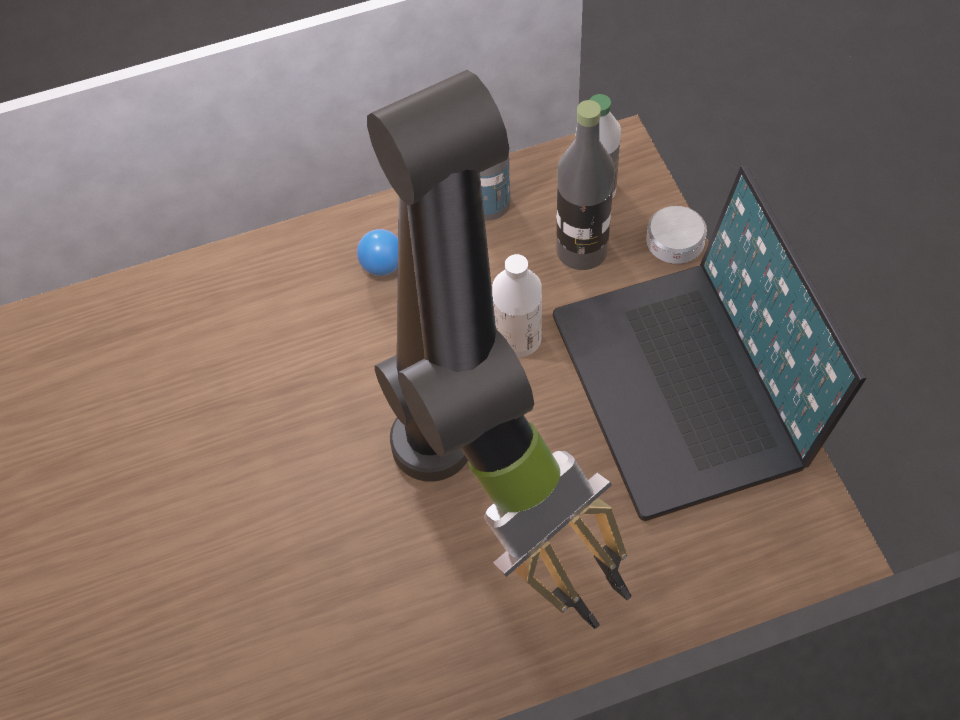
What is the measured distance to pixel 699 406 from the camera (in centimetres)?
178.8

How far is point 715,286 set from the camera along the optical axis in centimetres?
187.6

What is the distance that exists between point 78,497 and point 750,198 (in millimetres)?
969

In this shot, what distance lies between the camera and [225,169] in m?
2.24

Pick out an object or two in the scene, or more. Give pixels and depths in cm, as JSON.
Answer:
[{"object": "ball", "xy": [378, 252], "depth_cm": 188.2}, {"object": "can", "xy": [676, 234], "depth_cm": 191.1}]

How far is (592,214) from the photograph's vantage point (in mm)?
1816

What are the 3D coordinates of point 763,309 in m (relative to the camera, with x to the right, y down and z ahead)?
(0.374, -0.067, 1.756)

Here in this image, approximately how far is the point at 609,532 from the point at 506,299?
0.54 m

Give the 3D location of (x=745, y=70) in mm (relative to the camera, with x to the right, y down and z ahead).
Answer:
(592, -646, 2965)

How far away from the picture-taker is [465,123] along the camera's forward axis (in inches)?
41.98

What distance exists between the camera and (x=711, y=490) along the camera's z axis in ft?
5.66

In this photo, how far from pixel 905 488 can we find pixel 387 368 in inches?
48.44

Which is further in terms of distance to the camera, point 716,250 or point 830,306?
point 830,306

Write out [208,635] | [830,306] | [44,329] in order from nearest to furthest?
[208,635] < [44,329] < [830,306]

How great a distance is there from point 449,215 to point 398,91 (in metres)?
1.19

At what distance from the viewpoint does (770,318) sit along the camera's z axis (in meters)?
1.74

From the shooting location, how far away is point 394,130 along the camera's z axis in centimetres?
105.5

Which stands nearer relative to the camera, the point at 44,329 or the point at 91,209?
the point at 44,329
